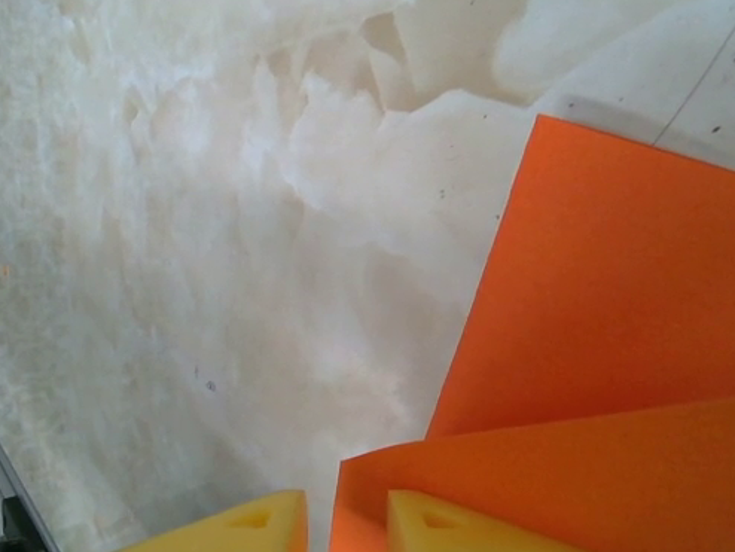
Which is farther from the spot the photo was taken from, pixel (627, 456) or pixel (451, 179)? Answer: pixel (451, 179)
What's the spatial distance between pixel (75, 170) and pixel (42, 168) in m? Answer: 0.053
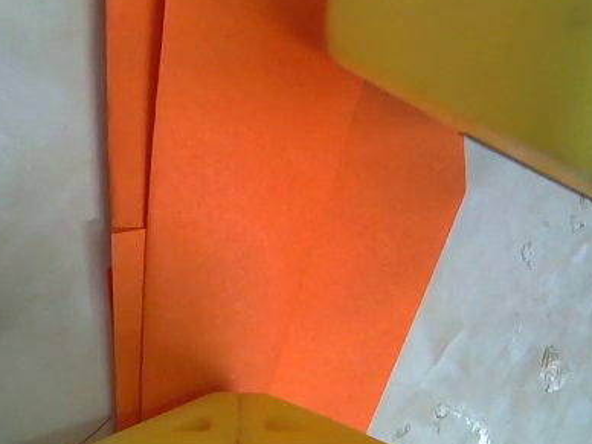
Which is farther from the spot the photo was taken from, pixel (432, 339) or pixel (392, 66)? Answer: pixel (432, 339)
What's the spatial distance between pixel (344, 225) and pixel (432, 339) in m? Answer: 0.047
